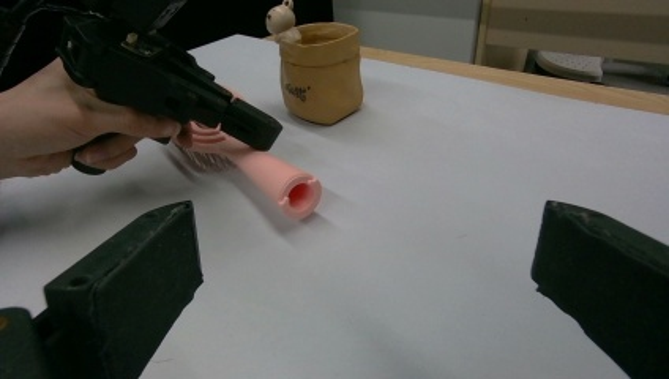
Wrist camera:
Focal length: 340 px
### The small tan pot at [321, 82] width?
~2.9 inches

